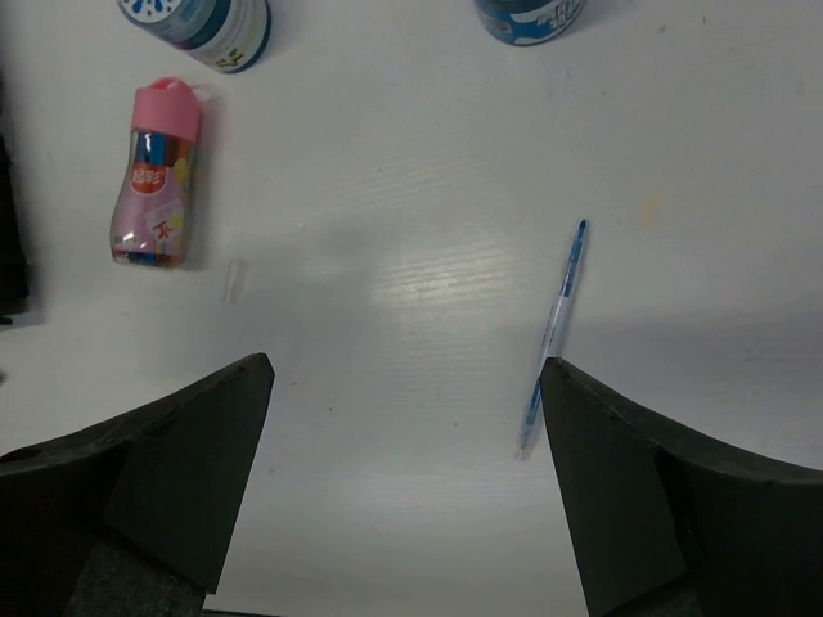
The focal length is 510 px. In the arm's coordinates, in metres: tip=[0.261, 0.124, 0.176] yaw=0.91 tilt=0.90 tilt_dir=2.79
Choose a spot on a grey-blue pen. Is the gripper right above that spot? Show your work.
Grey-blue pen: at (558, 318)
Spot straight below the gripper: (512, 329)
Offset right in the image ≈ 0.027 m
Offset up in the image ≈ 0.008 m
Image right, in the arm's axes = (cos(yaw), sin(yaw)) = (cos(0.91), sin(0.91)) = (0.614, 0.790)
Image up, in the arm's axes = (-sin(yaw), cos(yaw)) = (-0.790, 0.614)
Move = offset right × image right + offset up × image up = 0.027 × (0.614, 0.790) + 0.008 × (-0.790, 0.614) = (0.010, 0.026) m
New position = tip + move = (0.261, 0.124) + (0.010, 0.026) = (0.271, 0.150) m
Distance to move = √(0.010² + 0.026²) = 0.028 m
Lined up (within 0.02 m)? 0.028 ≥ 0.02, so no
